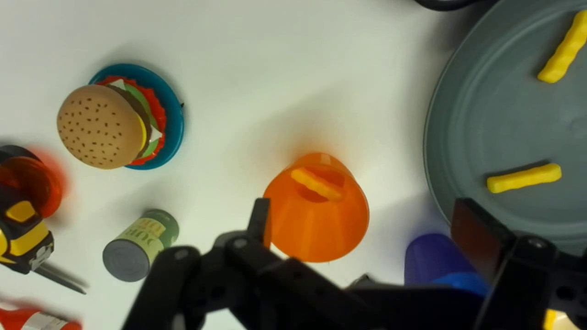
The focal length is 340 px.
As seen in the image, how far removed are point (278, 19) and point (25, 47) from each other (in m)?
0.23

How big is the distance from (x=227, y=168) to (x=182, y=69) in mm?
97

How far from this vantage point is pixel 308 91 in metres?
0.29

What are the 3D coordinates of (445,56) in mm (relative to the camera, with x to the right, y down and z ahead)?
(121, -88, 271)

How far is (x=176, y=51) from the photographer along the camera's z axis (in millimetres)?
294

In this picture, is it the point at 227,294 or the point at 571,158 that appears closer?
the point at 227,294

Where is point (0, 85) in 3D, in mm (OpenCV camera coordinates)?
(-283, -78, 323)

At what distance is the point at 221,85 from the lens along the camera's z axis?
0.980 ft

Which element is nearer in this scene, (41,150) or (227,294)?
(227,294)

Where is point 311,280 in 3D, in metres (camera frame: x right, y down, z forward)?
(0.004, 0.031, 0.090)

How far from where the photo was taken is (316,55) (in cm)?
28.2

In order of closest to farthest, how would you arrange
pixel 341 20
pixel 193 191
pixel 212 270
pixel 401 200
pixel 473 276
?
pixel 212 270 → pixel 473 276 → pixel 341 20 → pixel 401 200 → pixel 193 191

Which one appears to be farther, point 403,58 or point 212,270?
point 403,58

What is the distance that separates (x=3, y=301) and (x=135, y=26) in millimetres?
378

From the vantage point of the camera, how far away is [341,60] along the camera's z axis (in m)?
0.28

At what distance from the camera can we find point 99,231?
36.3 cm

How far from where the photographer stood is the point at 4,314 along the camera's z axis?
0.39m

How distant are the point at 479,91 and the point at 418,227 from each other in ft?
0.43

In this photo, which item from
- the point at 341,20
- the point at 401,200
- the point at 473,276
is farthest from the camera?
the point at 401,200

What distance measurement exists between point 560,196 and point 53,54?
0.47 m

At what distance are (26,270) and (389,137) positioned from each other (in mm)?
360

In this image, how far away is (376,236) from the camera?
12.91 inches

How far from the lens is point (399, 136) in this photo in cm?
29.5
